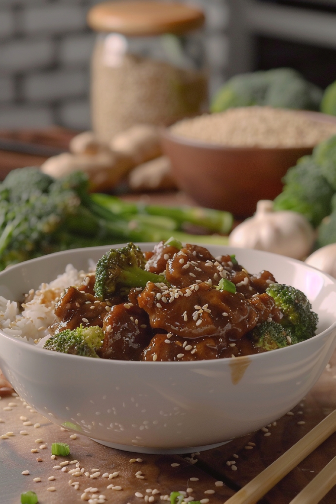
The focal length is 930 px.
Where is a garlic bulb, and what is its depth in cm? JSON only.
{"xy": [275, 232], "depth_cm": 63.4}
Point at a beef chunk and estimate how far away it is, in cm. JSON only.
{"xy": [198, 311], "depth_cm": 41.4}
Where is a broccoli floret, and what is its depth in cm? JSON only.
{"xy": [268, 91], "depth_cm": 94.5}
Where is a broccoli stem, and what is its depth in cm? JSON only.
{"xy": [169, 212], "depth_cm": 74.9}
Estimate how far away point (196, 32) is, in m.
0.973
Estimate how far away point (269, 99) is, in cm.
92.8
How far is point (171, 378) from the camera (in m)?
0.390
